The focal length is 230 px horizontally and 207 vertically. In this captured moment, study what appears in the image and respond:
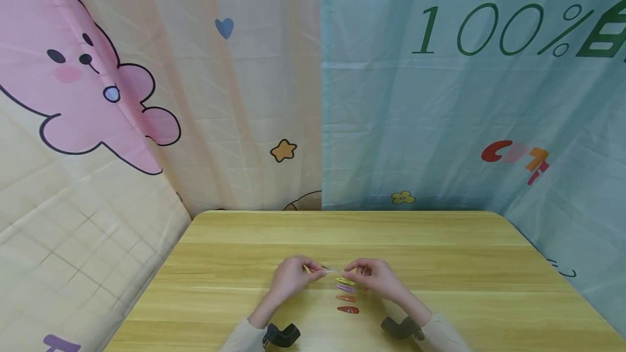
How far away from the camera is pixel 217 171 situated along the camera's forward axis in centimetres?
70.6

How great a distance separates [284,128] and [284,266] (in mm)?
399

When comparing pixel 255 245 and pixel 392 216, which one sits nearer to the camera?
pixel 255 245

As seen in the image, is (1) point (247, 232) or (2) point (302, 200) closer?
(1) point (247, 232)

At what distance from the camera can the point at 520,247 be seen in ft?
2.032

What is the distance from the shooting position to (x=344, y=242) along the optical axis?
616 mm

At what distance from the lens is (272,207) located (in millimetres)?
815

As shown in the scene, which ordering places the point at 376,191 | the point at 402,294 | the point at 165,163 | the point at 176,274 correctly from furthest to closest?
the point at 376,191 > the point at 165,163 > the point at 176,274 > the point at 402,294

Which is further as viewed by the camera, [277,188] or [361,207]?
[361,207]

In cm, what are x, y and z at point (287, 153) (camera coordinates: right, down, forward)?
(-8.5, -7.9, 69.5)

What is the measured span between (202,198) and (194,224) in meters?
0.105

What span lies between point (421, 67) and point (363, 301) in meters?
0.618

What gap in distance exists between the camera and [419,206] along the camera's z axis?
844 millimetres

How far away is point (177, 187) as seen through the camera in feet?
2.494

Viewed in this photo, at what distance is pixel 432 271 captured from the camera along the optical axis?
1.870 feet

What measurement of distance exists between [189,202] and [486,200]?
1.066m

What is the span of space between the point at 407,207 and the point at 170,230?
79.2 cm

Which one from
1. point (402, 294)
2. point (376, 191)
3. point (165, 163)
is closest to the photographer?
point (402, 294)

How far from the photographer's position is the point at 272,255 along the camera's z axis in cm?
61.4

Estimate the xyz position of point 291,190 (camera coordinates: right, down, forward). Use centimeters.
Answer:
(-8.3, 5.6, 79.2)

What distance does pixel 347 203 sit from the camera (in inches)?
32.04

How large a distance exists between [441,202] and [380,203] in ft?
0.711

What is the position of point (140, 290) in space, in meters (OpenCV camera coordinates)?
(-0.436, 0.315, 0.567)
